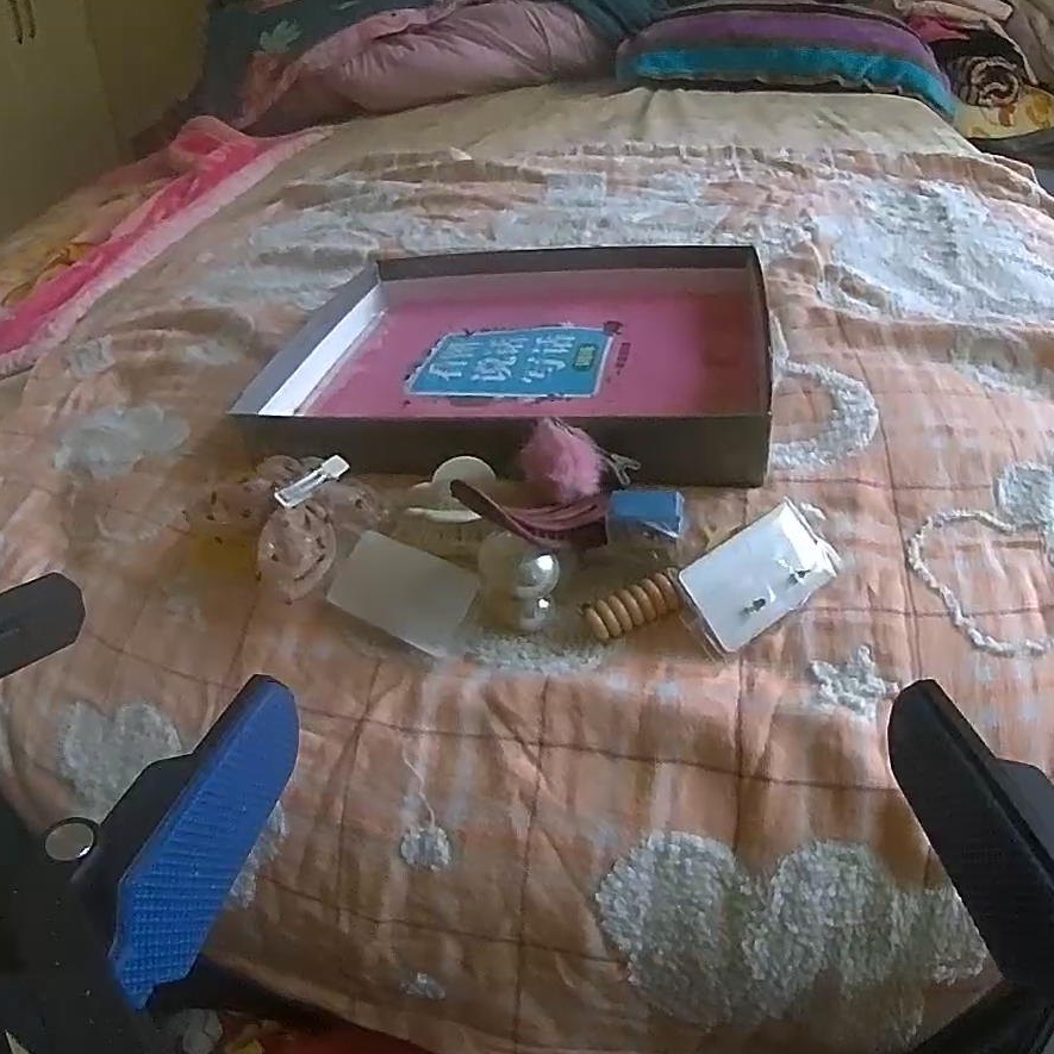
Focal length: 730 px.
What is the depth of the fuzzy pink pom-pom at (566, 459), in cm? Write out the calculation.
Real size ≈ 3.2 cm
Edge pixels: (543, 493), (585, 434)
Size in pixels = √((585 - 543)² + (493 - 434)²) = 72 px
Depth = focal length × real size / size in pixels = 730 × 3.2 / 72 = 32.4 cm
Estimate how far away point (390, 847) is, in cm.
25.1
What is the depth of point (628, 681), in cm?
28.1
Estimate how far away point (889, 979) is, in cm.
20.7
